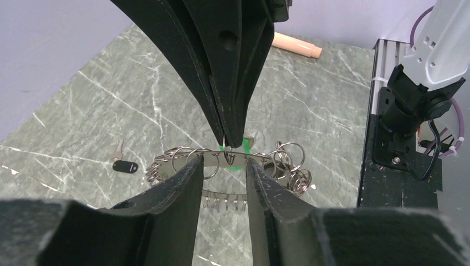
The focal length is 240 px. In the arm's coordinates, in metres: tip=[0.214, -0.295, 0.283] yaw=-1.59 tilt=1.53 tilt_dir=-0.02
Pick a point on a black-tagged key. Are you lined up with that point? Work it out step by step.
Black-tagged key: pixel (124, 166)
Spot straight below the gripper: (241, 251)
Offset right in the image ≈ -0.219 m
Offset up in the image ≈ 0.147 m
Image right, in the arm's axes = (cos(yaw), sin(yaw)) = (cos(-1.59), sin(-1.59)) = (-0.019, -1.000)
Image up, in the arm's axes = (-sin(yaw), cos(yaw)) = (1.000, -0.019)
Move = offset right × image right + offset up × image up = -0.219 × (-0.019, -1.000) + 0.147 × (1.000, -0.019) = (0.151, 0.216) m
Target = tip + move = (0.214, -0.295) + (0.151, 0.216) = (0.365, -0.079) m
Length of the move = √(0.151² + 0.216²) = 0.264 m
Lined up (within 0.02 m)? 0.264 ≥ 0.02, so no
